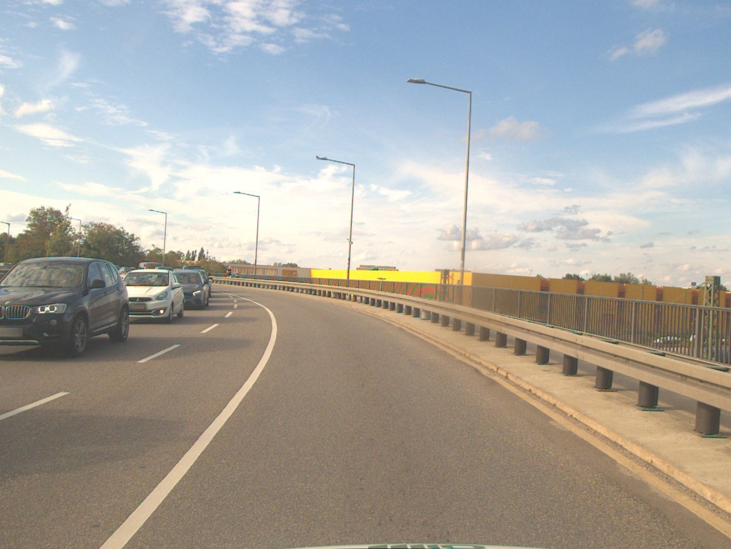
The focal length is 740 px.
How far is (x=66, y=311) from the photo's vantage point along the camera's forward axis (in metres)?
12.4

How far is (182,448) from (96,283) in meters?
8.30

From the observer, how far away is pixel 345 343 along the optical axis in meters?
15.8

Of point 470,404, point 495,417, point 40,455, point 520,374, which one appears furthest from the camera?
point 520,374

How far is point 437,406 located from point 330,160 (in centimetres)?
4221

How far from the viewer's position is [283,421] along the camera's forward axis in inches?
299

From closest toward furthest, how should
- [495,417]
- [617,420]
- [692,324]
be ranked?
[617,420] → [495,417] → [692,324]

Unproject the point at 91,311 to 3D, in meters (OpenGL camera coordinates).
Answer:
(-4.83, -0.62, -13.16)

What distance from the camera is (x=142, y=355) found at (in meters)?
13.4

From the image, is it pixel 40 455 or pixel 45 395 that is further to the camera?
pixel 45 395

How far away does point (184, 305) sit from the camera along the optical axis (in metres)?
23.7

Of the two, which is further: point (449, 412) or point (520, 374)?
point (520, 374)

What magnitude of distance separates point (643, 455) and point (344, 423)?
9.52ft

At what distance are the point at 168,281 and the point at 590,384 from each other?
16157 mm

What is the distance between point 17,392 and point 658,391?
7617mm

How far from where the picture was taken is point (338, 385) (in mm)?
9961

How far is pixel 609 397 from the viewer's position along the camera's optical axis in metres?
8.70

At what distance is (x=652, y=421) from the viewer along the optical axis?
7.33m

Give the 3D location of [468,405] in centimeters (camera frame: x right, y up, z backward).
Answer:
(122, -148, -875)

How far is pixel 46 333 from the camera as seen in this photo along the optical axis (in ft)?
39.9

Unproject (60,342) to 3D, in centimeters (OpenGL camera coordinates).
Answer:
(-510, -108, -1250)

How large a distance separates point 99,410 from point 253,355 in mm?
5572

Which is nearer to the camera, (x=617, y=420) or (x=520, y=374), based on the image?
(x=617, y=420)
